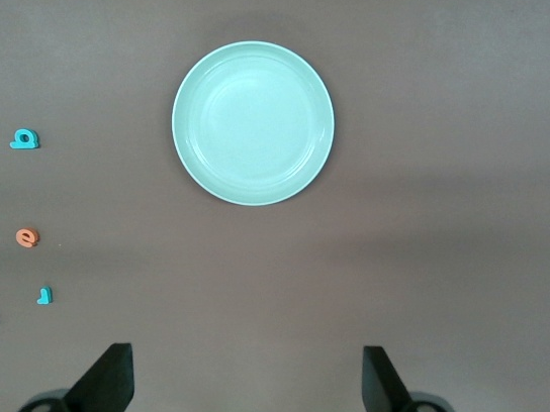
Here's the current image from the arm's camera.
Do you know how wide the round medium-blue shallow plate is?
19.8 cm

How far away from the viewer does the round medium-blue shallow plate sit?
49.4 cm

